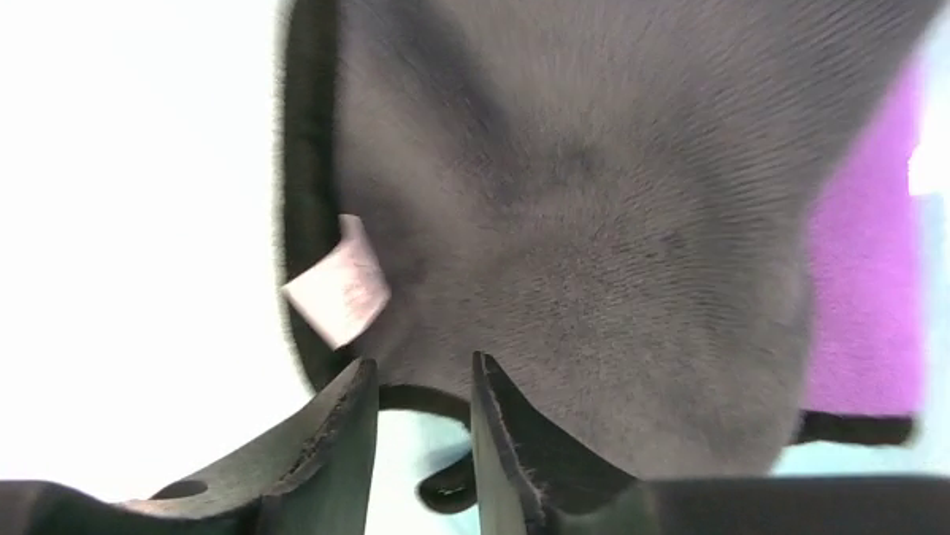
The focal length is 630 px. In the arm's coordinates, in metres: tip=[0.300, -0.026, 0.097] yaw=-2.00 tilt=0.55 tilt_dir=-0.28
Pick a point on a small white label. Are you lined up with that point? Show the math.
Small white label: at (341, 292)
Going straight down, the gripper lands at: (441, 309)
Error right in the picture ≈ -0.027 m
Error up in the picture ≈ 0.008 m
Picture right, in the arm's axes = (cos(yaw), sin(yaw)) = (cos(-2.00), sin(-2.00)) = (-0.416, -0.909)
Picture up, in the arm's axes = (-sin(yaw), cos(yaw)) = (0.909, -0.416)
Move = error right * picture right + error up * picture up = -0.027 * (-0.416, -0.909) + 0.008 * (0.909, -0.416) = (0.019, 0.021) m
Target = tip + move = (0.300, -0.026) + (0.019, 0.021) = (0.319, -0.005) m
Distance to move = sqrt(0.019^2 + 0.021^2) = 0.028 m
Lined up (within 0.02 m)? 0.028 >= 0.02, so no
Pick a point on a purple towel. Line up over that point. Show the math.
Purple towel: at (866, 340)
Going straight down, the gripper lands at: (441, 309)
Error right in the picture ≈ 0.118 m
Error up in the picture ≈ -0.004 m
Picture right, in the arm's axes = (cos(yaw), sin(yaw)) = (cos(-2.00), sin(-2.00)) = (-0.416, -0.909)
Picture up, in the arm's axes = (-sin(yaw), cos(yaw)) = (0.909, -0.416)
Move = error right * picture right + error up * picture up = 0.118 * (-0.416, -0.909) + (-0.004) * (0.909, -0.416) = (-0.053, -0.106) m
Target = tip + move = (0.300, -0.026) + (-0.053, -0.106) = (0.247, -0.132) m
Distance to move = sqrt((-0.053)^2 + (-0.106)^2) = 0.119 m
Lined up already (within 0.02 m)? 0.119 >= 0.02, so no
